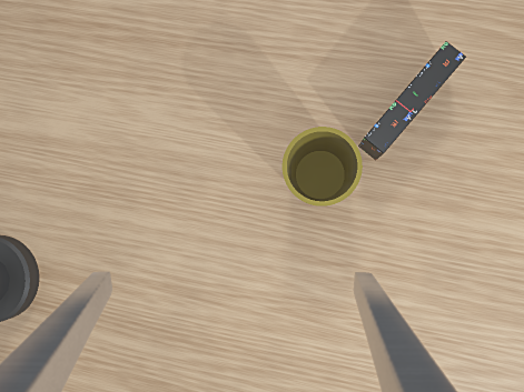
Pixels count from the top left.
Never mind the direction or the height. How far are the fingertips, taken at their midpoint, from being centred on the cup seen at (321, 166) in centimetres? 6.6
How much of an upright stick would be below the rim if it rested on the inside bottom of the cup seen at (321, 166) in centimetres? 8.4
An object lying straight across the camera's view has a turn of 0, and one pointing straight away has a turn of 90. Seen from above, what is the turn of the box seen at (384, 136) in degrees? 50
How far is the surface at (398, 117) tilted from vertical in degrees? 90
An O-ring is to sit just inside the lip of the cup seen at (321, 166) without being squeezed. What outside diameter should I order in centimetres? 5.7
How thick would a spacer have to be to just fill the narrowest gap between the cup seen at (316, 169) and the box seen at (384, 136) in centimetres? 1.5
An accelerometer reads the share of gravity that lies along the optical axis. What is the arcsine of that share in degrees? 84
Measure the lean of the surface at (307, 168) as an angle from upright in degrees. 90
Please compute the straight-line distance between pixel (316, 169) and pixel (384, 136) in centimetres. 8.0
